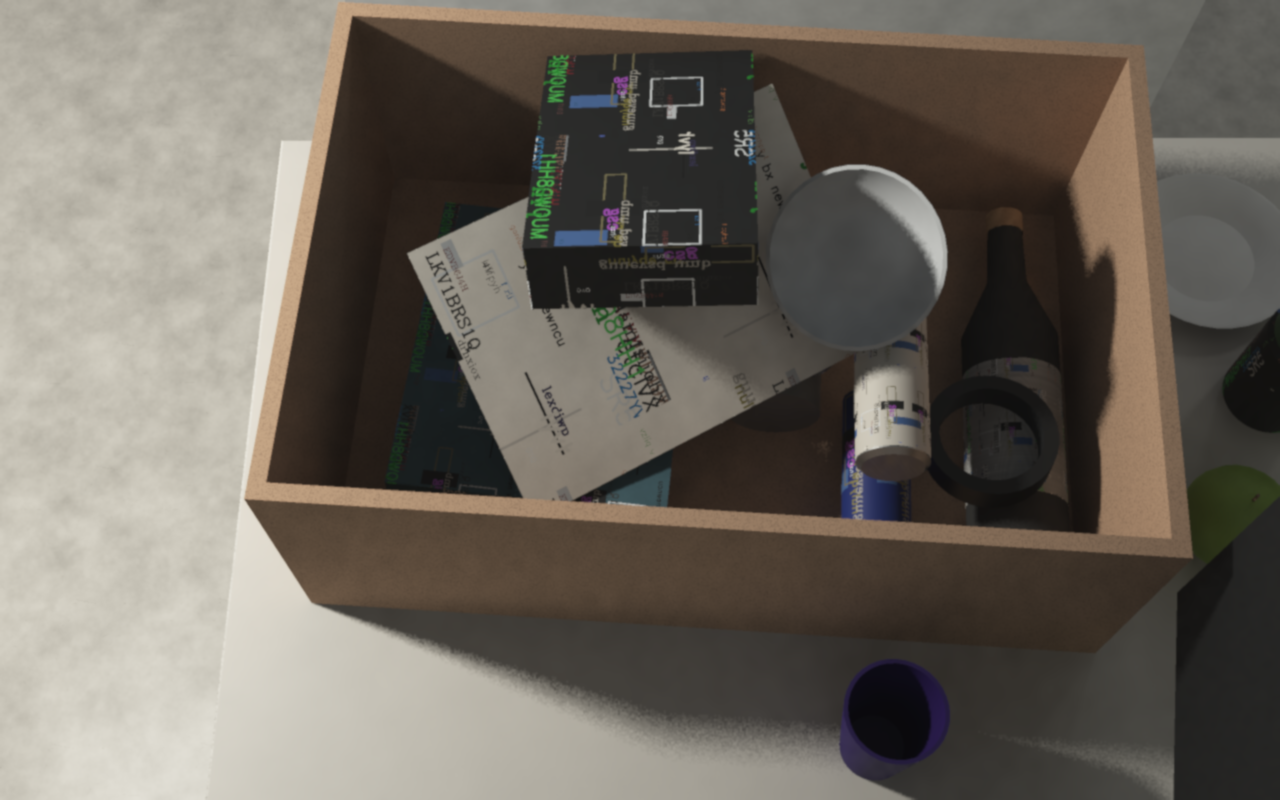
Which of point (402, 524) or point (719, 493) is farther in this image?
point (719, 493)

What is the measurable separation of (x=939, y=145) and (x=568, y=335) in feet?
1.200

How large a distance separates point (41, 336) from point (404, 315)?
1203 mm

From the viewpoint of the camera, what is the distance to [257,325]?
2.246 metres

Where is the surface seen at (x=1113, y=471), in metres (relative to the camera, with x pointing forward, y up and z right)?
(1.078, -0.051, 0.341)

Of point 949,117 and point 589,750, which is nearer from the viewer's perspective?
point 589,750

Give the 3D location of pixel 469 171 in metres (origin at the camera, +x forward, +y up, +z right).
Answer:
(1.298, 0.198, -0.148)

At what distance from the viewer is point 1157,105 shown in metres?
2.421

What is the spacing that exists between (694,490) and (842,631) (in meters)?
0.162

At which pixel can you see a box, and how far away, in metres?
[644, 182], 1.020 metres

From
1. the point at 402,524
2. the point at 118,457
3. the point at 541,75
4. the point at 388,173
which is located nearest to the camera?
the point at 402,524

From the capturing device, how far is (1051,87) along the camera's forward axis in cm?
114.1

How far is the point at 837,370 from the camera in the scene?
1.236 m

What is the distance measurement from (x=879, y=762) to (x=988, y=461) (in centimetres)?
25.6

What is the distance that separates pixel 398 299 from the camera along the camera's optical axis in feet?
4.144

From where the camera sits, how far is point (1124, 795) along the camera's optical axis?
1093 mm

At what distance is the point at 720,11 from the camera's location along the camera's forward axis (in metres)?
1.706

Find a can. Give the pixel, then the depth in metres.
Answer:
(893, 408), 1.052 metres

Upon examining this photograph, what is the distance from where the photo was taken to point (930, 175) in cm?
125.7
